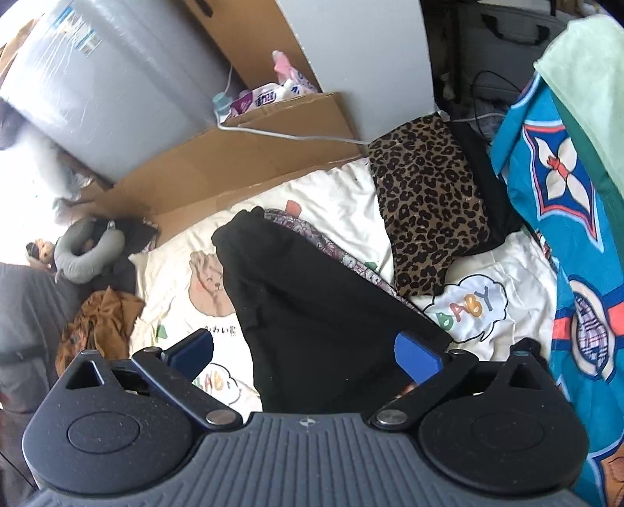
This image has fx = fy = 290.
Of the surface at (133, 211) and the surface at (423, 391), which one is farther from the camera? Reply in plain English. The surface at (133, 211) is further away.
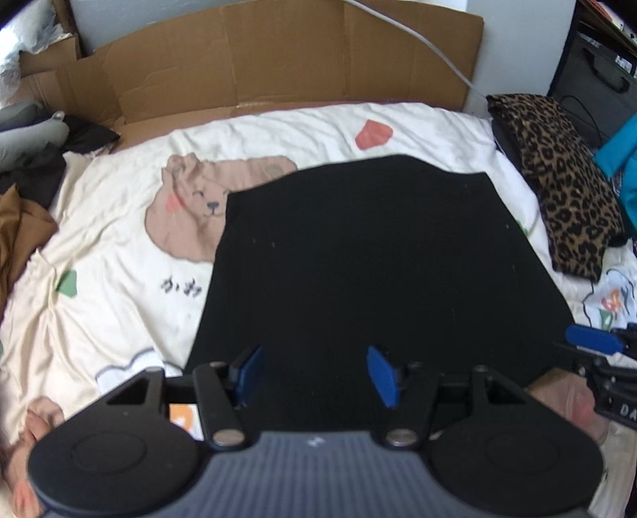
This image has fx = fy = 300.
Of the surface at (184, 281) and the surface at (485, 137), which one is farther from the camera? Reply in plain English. The surface at (485, 137) is further away.
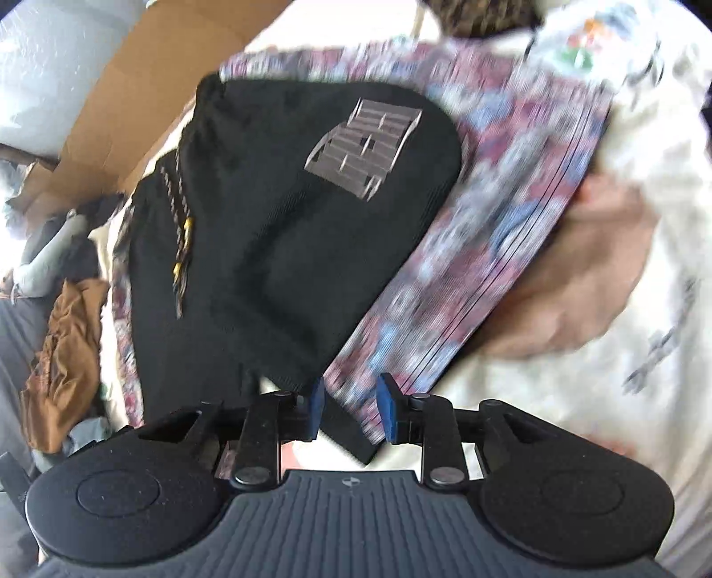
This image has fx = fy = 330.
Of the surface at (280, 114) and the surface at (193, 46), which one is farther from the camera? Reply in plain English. The surface at (193, 46) is further away.
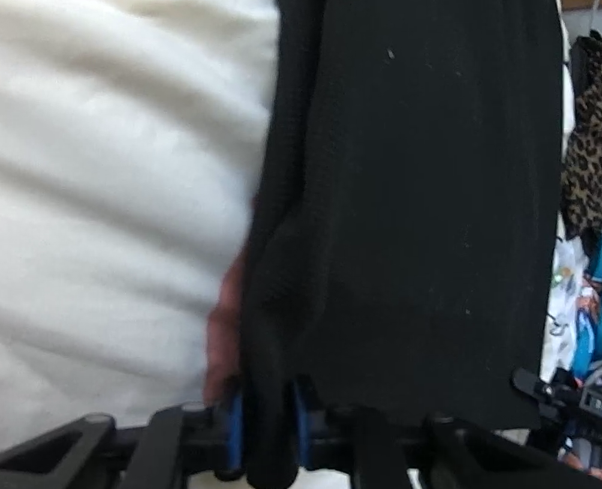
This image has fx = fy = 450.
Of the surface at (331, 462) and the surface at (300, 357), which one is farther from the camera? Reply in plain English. The surface at (300, 357) is further away.
